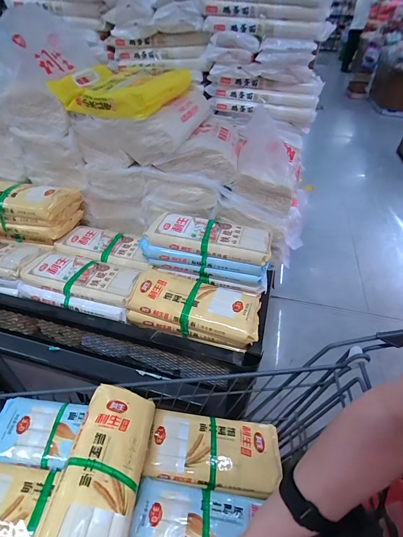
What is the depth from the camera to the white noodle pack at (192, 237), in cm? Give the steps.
Edges: (148, 227), (271, 250)
Actual span across the view ≈ 26.9 cm
Span in pixels = sqrt((271 - 148)^2 + (250 - 227)^2) = 125 px
Focal length ≈ 300 px
Distance from the camera = focal length * actual span / span in pixels = 300 * 26.9 / 125 = 64.6 cm
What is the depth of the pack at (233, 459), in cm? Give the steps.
Edges: (149, 440), (281, 465)
Actual span across the view ≈ 25.6 cm
Span in pixels = sqrt((281 - 149)^2 + (465 - 440)^2) = 134 px
Distance from the camera = focal length * actual span / span in pixels = 300 * 25.6 / 134 = 57.3 cm
